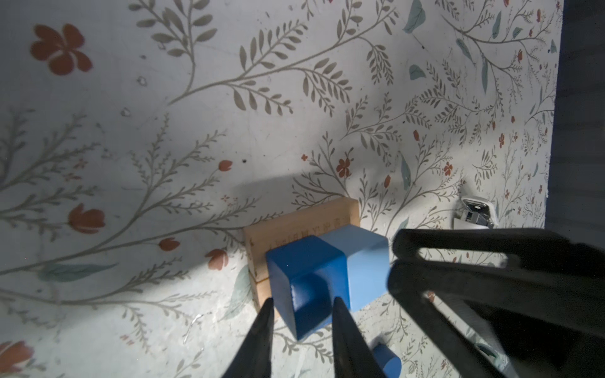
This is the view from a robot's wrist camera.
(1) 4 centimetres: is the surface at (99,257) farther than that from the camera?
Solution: yes
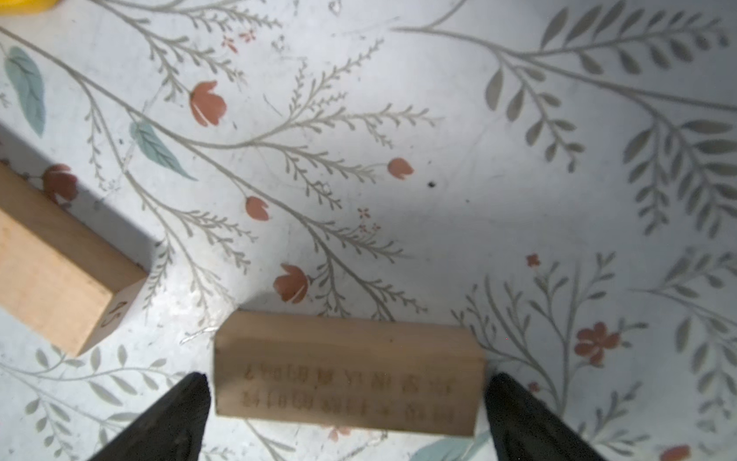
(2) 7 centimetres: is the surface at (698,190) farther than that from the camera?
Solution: yes
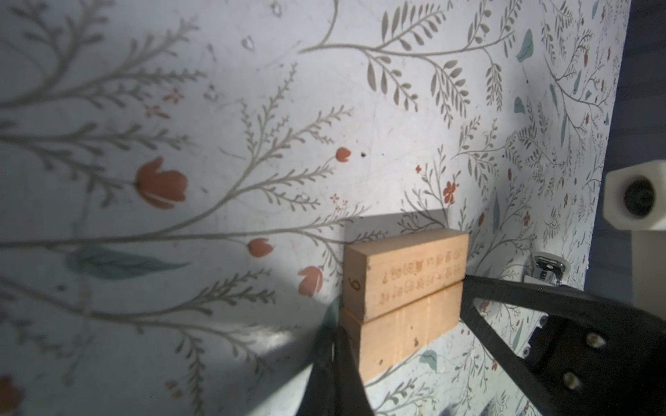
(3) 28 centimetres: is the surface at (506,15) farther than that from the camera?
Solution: no
